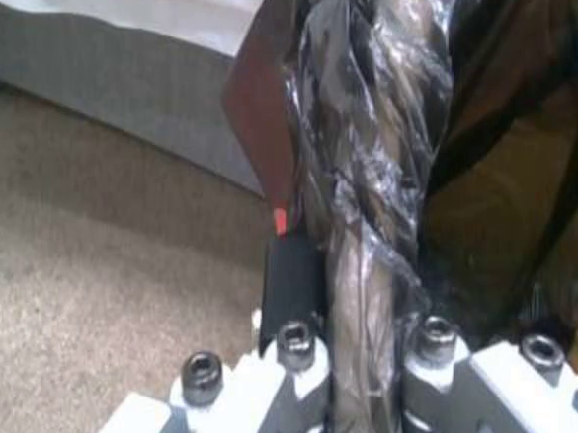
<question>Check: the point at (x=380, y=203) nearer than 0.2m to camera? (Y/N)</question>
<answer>Y</answer>
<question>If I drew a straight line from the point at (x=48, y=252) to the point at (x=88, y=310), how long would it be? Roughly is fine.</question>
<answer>0.08m</answer>
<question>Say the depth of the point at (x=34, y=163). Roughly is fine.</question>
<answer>0.63m</answer>
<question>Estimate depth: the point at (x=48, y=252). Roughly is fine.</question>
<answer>0.57m</answer>
